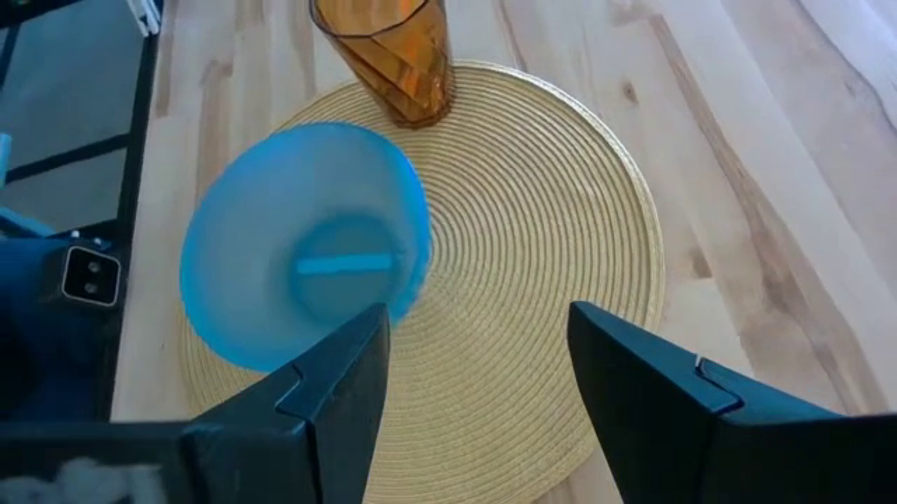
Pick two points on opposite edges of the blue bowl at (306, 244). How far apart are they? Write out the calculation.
Actual size ≈ 17.0 cm
Edges: (181, 289), (423, 192)
Size in pixels = √((423 − 181)² + (289 − 192)²) = 261 px
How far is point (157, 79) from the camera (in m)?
0.485
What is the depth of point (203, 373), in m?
0.343
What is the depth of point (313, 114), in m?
0.413
